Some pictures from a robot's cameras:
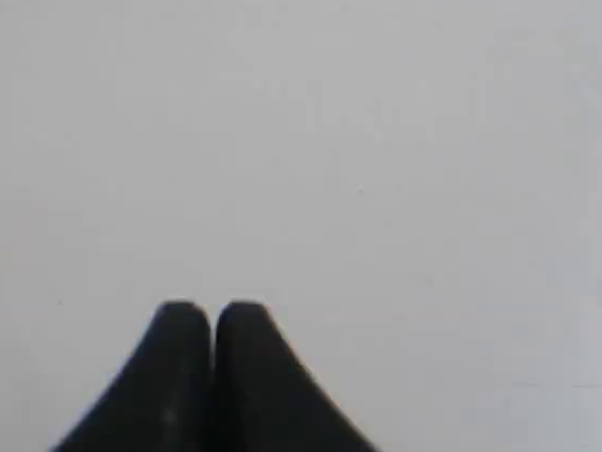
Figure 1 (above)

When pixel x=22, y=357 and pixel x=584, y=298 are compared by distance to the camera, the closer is pixel x=22, y=357.
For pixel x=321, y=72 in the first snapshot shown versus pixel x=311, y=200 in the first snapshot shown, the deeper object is pixel x=321, y=72 in the first snapshot shown.
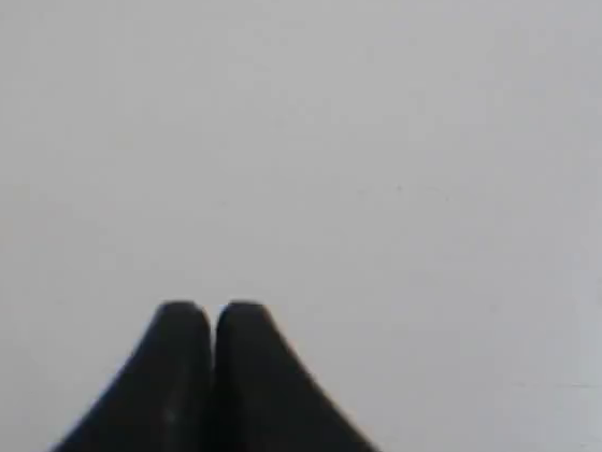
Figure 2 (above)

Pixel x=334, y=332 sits 39 centimetres from the camera.
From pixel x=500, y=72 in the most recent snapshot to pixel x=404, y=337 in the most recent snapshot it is 26 centimetres.
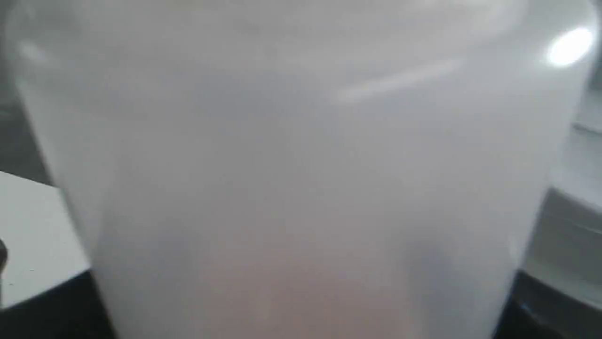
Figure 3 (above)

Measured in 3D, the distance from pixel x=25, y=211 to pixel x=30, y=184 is 7 centimetres.
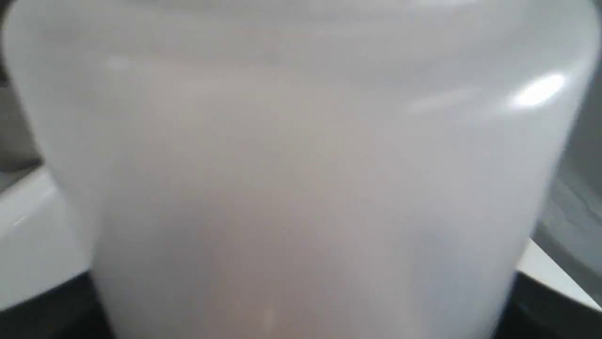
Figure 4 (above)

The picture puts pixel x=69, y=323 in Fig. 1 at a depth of 37 centimetres.
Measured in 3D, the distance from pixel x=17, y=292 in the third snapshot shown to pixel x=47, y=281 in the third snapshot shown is 3 centimetres.
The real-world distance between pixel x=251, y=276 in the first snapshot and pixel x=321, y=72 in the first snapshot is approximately 19 centimetres.
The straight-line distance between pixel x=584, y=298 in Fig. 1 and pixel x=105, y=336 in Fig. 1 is 21 centimetres.
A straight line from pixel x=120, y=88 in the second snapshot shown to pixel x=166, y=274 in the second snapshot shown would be 15 centimetres long.
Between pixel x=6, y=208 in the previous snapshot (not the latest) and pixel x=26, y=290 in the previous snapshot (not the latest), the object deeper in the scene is pixel x=6, y=208 in the previous snapshot (not the latest).
